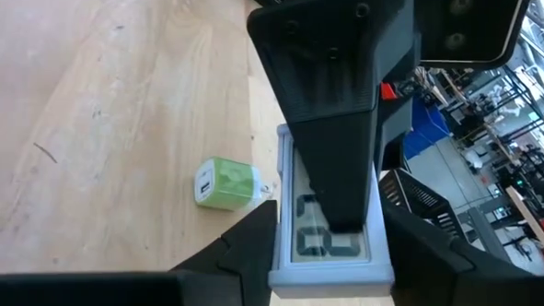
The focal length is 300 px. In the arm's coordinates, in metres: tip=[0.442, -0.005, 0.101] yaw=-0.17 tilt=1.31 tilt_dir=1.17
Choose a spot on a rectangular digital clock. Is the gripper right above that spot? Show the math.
Rectangular digital clock: at (329, 264)
Spot straight below the gripper: (194, 302)
Gap right in the image: about -0.004 m
Gap up in the image: about -0.025 m (measured in the arm's xy plane; from this camera angle, the point appears above the landing spot)
Image right, in the arm's axes = (cos(yaw), sin(yaw)) = (cos(-0.17), sin(-0.17)) = (0.986, -0.169)
Image up, in the arm's axes = (-sin(yaw), cos(yaw)) = (0.169, 0.986)
Move = gap right * image right + gap up * image up = -0.004 * (0.986, -0.169) + (-0.025) * (0.169, 0.986) = (-0.008, -0.024) m
Goal = tip + move = (0.442, -0.005) + (-0.008, -0.024) = (0.434, -0.029) m
Length of the move = sqrt((-0.008)^2 + (-0.024)^2) = 0.025 m
Lined up (within 0.02 m)? 0.025 >= 0.02, so no
